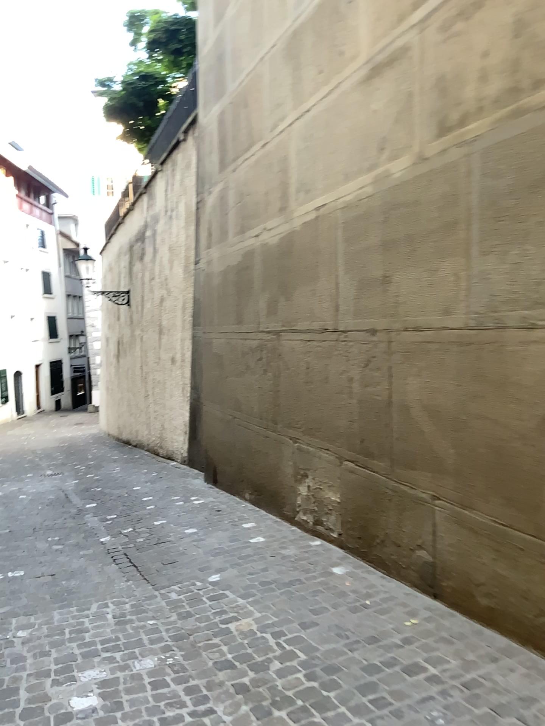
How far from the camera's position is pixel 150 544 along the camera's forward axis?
4.67 m

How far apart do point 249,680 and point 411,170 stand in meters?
2.66

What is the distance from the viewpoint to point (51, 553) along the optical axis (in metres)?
4.62

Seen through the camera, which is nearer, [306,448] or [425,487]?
[425,487]

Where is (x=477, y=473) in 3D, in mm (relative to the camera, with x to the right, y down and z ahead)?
(997, 576, 2924)

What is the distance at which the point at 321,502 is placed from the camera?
4.56 m

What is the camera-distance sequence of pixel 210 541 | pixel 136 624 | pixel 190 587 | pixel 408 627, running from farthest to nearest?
1. pixel 210 541
2. pixel 190 587
3. pixel 136 624
4. pixel 408 627

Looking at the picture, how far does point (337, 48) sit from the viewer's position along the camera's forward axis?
4031 mm

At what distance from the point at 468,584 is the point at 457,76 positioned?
2492 millimetres

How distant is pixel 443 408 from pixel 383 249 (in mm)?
1037

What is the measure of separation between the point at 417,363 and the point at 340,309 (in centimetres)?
92

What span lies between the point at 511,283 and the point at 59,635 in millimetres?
2855

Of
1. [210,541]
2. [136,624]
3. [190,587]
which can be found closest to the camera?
[136,624]

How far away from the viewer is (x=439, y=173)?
3.08m

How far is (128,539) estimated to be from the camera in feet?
15.9

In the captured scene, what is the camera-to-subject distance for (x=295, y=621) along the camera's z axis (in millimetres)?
3117

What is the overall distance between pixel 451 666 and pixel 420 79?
9.38 ft

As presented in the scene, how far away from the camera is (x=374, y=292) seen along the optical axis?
3701 mm

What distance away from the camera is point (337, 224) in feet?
13.4

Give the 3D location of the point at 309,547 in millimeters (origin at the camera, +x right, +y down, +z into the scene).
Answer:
(274, 1384, 4336)

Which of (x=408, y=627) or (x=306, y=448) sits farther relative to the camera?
(x=306, y=448)

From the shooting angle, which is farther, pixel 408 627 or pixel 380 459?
pixel 380 459

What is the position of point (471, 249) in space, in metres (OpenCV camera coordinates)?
(0.96, -0.50, 2.88)
